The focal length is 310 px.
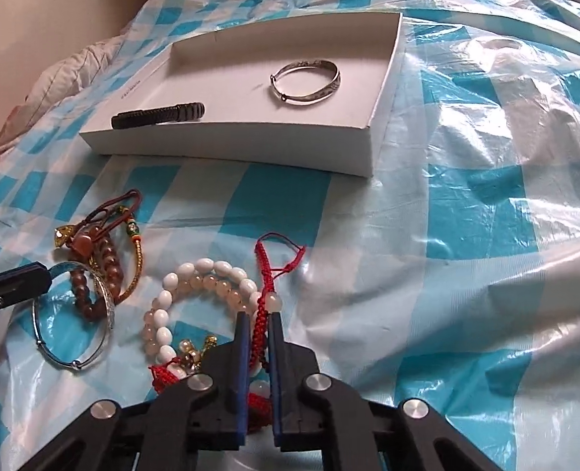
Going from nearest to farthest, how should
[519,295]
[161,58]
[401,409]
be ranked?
1. [401,409]
2. [519,295]
3. [161,58]

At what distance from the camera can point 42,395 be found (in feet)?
0.36

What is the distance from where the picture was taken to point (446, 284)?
11.6 cm

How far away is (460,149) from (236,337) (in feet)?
0.51

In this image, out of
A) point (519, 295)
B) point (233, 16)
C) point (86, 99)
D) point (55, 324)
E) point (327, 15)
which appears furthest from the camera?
point (233, 16)

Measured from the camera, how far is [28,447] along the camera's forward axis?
0.08 m

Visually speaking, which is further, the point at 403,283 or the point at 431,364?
the point at 403,283

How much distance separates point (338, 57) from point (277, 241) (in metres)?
0.19

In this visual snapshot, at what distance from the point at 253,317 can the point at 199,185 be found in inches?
4.20

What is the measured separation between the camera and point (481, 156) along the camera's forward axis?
0.480 ft

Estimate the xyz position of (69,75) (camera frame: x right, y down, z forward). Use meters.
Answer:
(-0.474, -0.364, 0.487)

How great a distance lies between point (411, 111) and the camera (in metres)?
0.18

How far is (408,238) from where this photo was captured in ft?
0.46

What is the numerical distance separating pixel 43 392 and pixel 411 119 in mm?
276

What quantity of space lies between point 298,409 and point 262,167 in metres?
0.15

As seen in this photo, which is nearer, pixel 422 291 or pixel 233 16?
pixel 422 291

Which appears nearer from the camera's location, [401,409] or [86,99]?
[401,409]

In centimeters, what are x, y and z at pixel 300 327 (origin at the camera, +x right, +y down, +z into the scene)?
(0.5, 4.0, 13.2)

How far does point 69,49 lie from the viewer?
0.63 metres

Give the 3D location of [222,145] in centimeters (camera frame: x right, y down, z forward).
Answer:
(-4.3, -5.9, 19.4)

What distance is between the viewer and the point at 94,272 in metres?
0.17

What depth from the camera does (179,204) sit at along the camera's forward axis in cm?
19.5

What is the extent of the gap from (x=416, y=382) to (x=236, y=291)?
91 millimetres
